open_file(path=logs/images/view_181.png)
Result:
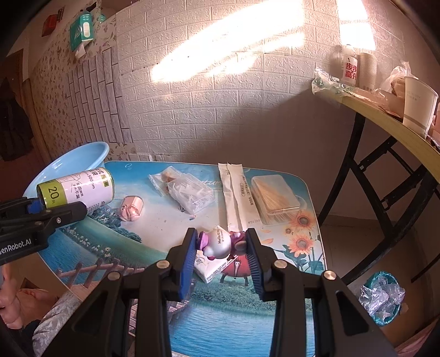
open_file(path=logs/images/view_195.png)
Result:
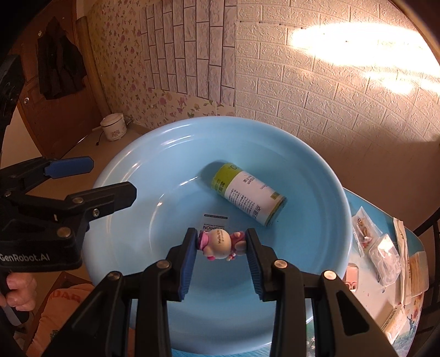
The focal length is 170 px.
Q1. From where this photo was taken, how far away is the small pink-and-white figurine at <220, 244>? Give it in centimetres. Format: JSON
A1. {"answer_cm": 10.8}

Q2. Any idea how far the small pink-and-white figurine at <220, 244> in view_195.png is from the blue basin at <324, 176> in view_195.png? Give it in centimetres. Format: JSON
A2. {"answer_cm": 13.2}

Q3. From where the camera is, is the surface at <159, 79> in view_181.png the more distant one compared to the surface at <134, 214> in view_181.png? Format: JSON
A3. {"answer": true}

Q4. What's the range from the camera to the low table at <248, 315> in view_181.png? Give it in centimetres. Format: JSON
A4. {"answer_cm": 14.1}

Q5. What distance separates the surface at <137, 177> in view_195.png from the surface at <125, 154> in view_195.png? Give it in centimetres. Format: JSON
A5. {"answer_cm": 3.3}

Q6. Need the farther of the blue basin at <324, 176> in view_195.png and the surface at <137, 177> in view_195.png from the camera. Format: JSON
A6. {"answer": "surface at <137, 177> in view_195.png"}

